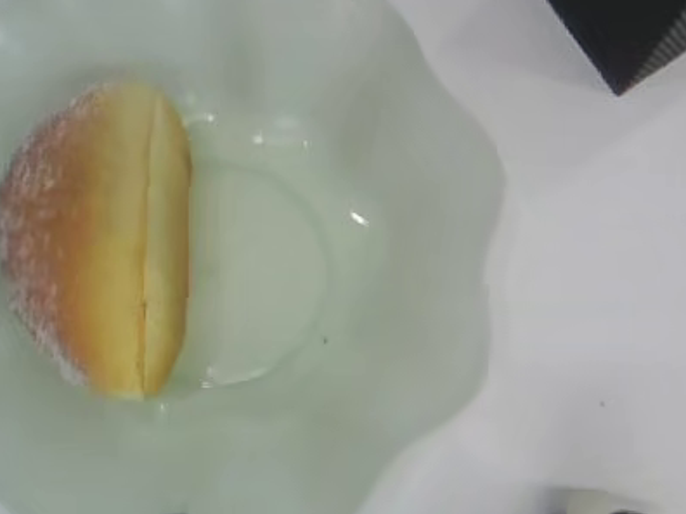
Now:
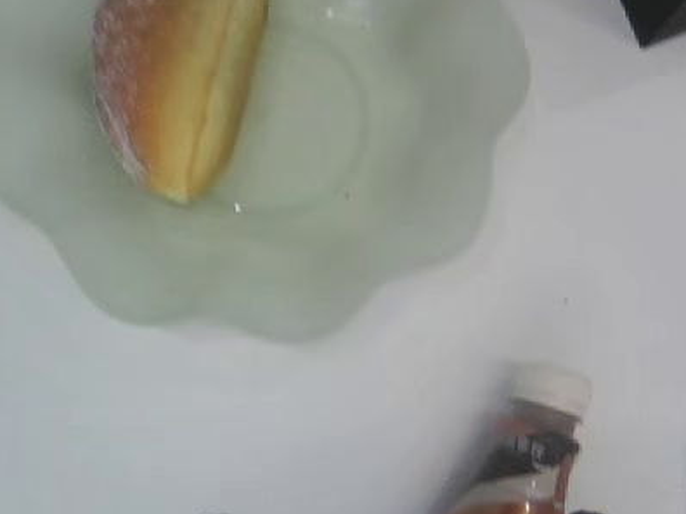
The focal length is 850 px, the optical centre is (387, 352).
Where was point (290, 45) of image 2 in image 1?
[224, 184]
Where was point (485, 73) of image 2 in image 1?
[452, 177]
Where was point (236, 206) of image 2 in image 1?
[204, 384]
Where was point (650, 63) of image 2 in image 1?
[626, 110]
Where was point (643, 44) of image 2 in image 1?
[617, 91]
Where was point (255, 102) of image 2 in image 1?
[199, 256]
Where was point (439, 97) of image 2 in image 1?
[404, 208]
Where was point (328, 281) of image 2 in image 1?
[324, 439]
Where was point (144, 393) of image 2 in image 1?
out of view
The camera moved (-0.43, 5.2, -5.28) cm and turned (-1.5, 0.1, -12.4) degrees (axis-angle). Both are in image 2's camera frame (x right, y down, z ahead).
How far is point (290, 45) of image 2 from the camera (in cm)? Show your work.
In image 1: (224, 184)
Lens distortion: small
With the camera's turn undone = (224, 184) rotated by (1.5, -0.1, 12.4) degrees = (264, 129)
Disparity in y = 129 - 45 = 84 px
Pixels from centre = 129 - 352 = -223 px
Depth = (focal length * move down - pixels from centre * move ahead) / disparity = (850 * 5.2 - (-223) * (-5.28)) / 84 = (4420 - 1177.44) / 84 = 3242.56 / 84 = 38.6 cm
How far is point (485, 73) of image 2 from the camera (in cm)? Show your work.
In image 1: (452, 177)
Lens distortion: small
With the camera's turn undone = (452, 177) rotated by (1.5, -0.1, 12.4) degrees = (490, 172)
Disparity in y = 172 - 73 = 99 px
Pixels from centre = 172 - 352 = -180 px
Depth = (focal length * move down - pixels from centre * move ahead) / disparity = (850 * 5.2 - (-180) * (-5.28)) / 99 = (4420 - 950.4) / 99 = 3469.6 / 99 = 35.0 cm
